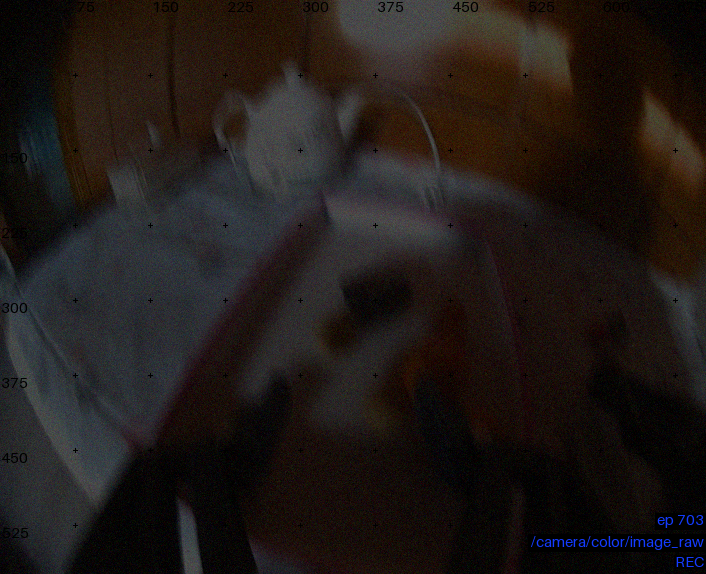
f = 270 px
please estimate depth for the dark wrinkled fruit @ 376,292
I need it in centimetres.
18
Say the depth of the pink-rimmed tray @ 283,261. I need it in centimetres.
22
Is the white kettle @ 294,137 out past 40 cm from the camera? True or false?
False
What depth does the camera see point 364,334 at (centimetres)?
19
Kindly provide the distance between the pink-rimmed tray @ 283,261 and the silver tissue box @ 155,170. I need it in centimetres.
36
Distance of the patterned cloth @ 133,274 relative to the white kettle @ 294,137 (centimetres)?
26
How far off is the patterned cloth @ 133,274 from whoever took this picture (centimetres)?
23
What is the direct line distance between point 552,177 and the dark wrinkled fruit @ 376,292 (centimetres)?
47
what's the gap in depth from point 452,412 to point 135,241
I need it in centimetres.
19
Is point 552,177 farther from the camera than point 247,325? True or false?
True
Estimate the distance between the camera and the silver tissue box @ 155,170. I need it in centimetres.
33
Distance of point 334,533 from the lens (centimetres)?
10
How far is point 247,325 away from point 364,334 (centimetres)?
8
